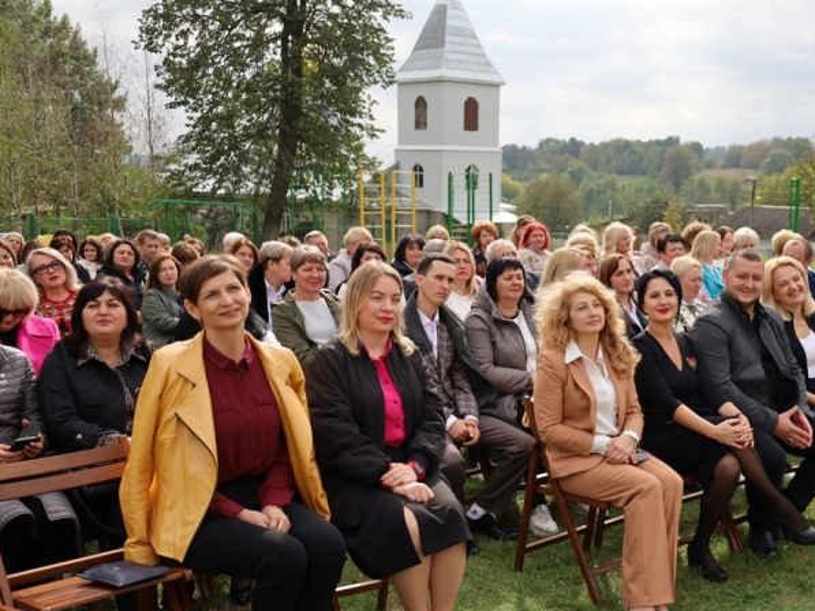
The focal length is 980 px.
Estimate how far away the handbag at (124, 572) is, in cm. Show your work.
Edge pixels: (83, 578), (167, 567)
Actual size: about 30.1 cm
Size in the image = sqrt((167 - 83)^2 + (578 - 567)^2) = 85 px
Depth = focal length * actual size / size in the image = 980 * 30.1 / 85 = 347.0 cm
